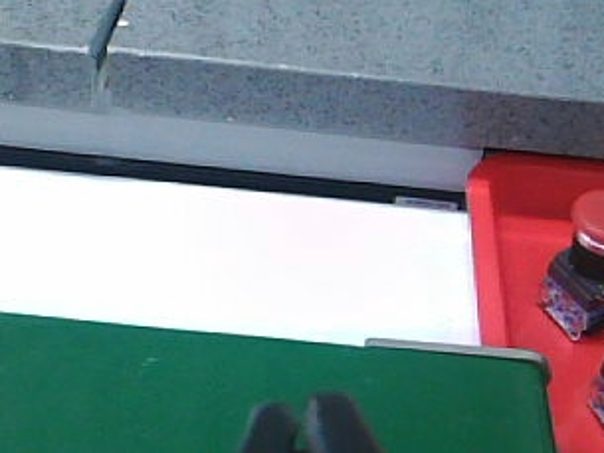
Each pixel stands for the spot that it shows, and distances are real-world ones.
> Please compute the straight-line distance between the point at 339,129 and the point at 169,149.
109 millimetres
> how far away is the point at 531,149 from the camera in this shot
546 millimetres
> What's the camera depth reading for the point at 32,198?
569 millimetres
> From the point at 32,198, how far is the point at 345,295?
193 millimetres
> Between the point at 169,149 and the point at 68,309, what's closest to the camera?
the point at 68,309
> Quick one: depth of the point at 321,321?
518 millimetres
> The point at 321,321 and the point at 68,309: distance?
134 millimetres
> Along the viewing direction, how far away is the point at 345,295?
533 millimetres
